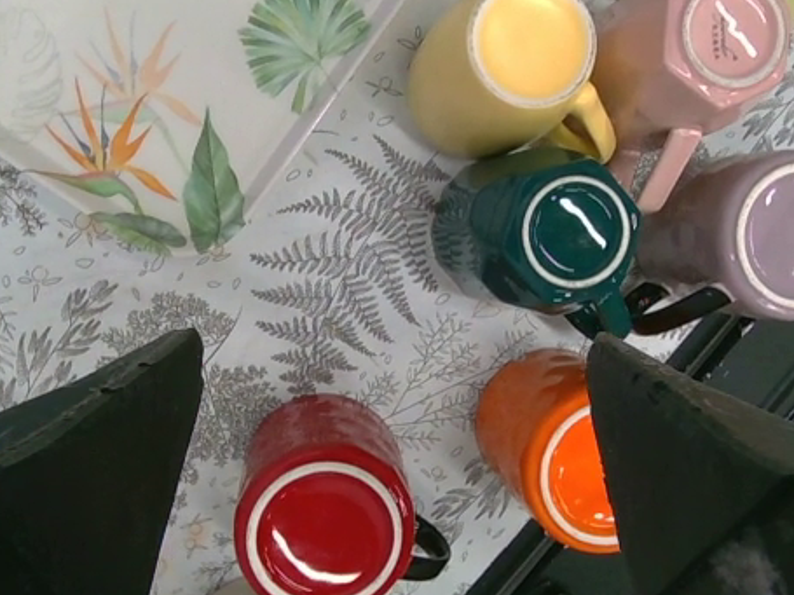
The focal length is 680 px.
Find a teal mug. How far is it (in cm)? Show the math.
Position in the image: (533, 229)
Endpoints: (520, 306), (572, 153)
Size in pixels = sqrt((572 - 520)^2 + (306 - 153)^2) = 162 px
True size: about 7.0 cm
Depth = focal length * true size / size in pixels = 680 * 7.0 / 162 = 29.4 cm
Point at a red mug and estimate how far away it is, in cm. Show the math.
Position in the image: (328, 529)
Endpoints: (238, 551), (402, 469)
Size in pixels = sqrt((402 - 238)^2 + (551 - 469)^2) = 183 px
True size: about 8.1 cm
Depth = focal length * true size / size in pixels = 680 * 8.1 / 183 = 30.1 cm
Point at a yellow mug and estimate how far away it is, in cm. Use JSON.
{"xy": [503, 67], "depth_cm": 28.5}
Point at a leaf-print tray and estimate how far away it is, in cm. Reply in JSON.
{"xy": [138, 14], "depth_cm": 35.8}
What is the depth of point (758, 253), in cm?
31.9
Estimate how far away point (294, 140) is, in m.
0.375
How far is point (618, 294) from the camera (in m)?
0.322
